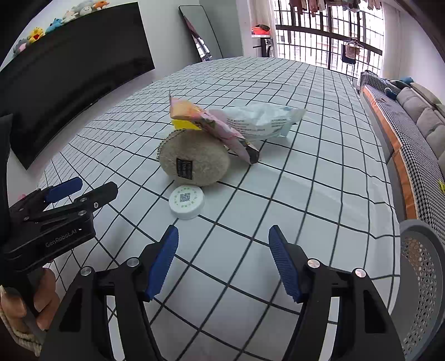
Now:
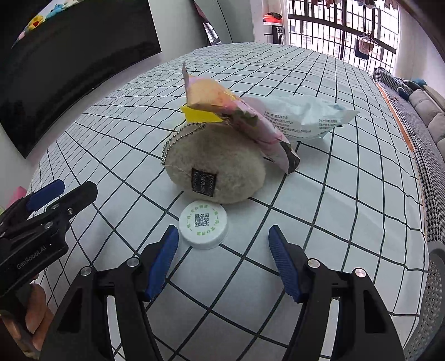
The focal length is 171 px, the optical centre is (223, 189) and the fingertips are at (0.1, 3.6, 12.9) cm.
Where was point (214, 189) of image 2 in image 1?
[191, 172]
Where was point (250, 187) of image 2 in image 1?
[217, 171]
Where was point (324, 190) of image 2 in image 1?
[282, 174]
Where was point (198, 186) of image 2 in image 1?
[181, 171]
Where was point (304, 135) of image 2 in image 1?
[260, 133]
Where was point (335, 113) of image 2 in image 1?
[285, 113]
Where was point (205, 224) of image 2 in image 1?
[187, 200]
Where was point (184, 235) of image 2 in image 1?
[171, 208]
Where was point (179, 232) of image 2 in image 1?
[169, 209]
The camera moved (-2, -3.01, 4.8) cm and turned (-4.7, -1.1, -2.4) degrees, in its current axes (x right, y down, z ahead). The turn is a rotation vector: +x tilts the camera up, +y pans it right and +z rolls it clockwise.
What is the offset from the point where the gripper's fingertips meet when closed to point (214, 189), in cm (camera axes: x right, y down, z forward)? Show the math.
In image 1: (191, 172)
Lens distortion: small
With the camera's turn undone = (191, 172) rotated by (4.7, 1.1, 2.4) degrees = (195, 156)
Disparity in y = 156 - 189 = -33 px
Pixels from centre = 156 - 189 = -33 px
Depth = (focal length · move down - pixels from centre · move ahead) / disparity = (171 · (-3.01) - (-33) · 4.8) / (-33) = (-514.71 - (-158.4)) / (-33) = -356.31 / (-33) = 10.8 cm
Right of the camera = (x - centre x) · depth / focal length = (214 - 223) · 10.8 / 171 = -0.6 cm
Down from the camera = (y - centre y) · depth / focal length = (189 - 189) · 10.8 / 171 = 0.0 cm
Offset = (right, down, depth) - fingertips = (-0.6, 0.0, 10.8) - (0.1, 3.6, 12.9) = (-0.7, -3.6, -2.1) cm
Would closing now pinch that exact spot? no
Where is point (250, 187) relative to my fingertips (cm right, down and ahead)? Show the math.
In image 1: (217, 171)
Lens distortion: small
With the camera's turn undone = (217, 171) rotated by (4.7, 1.1, 2.4) degrees = (221, 157)
Disparity in y = 157 - 187 = -30 px
Pixels from centre = 157 - 189 = -32 px
Depth = (focal length · move down - pixels from centre · move ahead) / disparity = (171 · (-3.01) - (-32) · 4.8) / (-30) = (-514.71 - (-153.6)) / (-30) = -361.11 / (-30) = 12.0 cm
Right of the camera = (x - centre x) · depth / focal length = (250 - 223) · 12.0 / 171 = 1.9 cm
Down from the camera = (y - centre y) · depth / focal length = (187 - 189) · 12.0 / 171 = -0.1 cm
Offset = (right, down, depth) - fingertips = (1.9, -0.1, 12.0) - (0.1, 3.6, 12.9) = (1.8, -3.7, -0.9) cm
Would closing now pinch that exact spot? no
